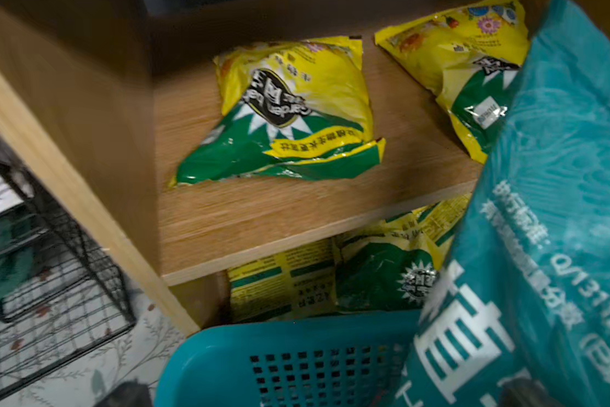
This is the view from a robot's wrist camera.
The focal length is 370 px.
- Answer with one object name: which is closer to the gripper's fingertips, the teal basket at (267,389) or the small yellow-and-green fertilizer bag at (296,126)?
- the small yellow-and-green fertilizer bag
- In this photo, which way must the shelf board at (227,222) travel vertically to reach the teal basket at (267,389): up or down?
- down
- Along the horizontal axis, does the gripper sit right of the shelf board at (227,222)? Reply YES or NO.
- YES
